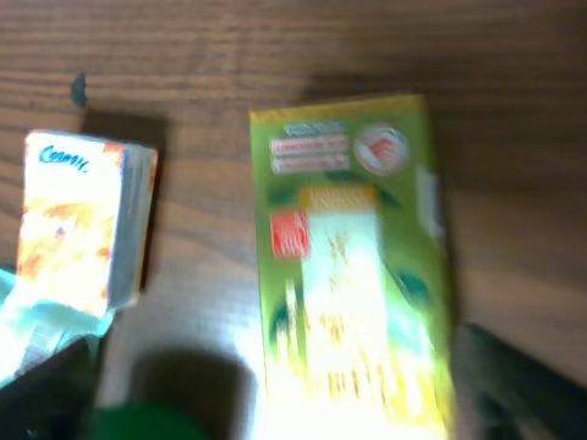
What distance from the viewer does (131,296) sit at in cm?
18.0

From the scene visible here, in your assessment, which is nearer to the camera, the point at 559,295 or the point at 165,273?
the point at 559,295

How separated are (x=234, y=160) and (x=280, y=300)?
7.1 centimetres

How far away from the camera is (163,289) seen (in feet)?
0.61

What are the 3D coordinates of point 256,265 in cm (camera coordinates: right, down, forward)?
(-1.7, 2.0, 17.6)

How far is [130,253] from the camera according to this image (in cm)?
17.2

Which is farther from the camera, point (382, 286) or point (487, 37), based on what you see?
point (487, 37)

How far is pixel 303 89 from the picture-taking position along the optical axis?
6.55 inches

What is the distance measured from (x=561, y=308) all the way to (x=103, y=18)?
0.23 metres

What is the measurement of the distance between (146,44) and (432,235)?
0.501 ft

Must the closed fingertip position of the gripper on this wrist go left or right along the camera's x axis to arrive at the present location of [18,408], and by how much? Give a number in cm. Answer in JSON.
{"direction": "left", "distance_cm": 3.9}

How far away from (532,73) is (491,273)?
0.07 meters

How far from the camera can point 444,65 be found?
15.4cm

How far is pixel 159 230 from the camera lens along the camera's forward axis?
0.609 feet

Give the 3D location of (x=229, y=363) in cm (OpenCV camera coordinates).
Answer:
(-3.0, 6.6, 18.2)

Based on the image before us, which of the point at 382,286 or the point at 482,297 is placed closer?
the point at 382,286

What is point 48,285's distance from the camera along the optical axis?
0.551 ft

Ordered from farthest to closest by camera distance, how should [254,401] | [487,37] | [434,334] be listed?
1. [254,401]
2. [487,37]
3. [434,334]

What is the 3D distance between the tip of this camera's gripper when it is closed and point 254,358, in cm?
9.0

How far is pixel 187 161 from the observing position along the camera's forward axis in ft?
0.59

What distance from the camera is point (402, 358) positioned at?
0.12 metres

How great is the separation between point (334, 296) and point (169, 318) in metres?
0.10

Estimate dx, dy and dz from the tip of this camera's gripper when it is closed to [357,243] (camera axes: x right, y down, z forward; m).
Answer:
(0.026, -0.027, 0.031)

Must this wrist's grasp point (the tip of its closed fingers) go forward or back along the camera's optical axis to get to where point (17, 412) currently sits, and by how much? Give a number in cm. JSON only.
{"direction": "back", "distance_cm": 3.3}

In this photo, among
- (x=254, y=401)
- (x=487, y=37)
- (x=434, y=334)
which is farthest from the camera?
(x=254, y=401)

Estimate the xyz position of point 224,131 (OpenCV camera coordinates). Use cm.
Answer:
(-3.1, -4.0, 17.5)

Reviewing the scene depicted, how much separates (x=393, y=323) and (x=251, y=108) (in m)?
0.11
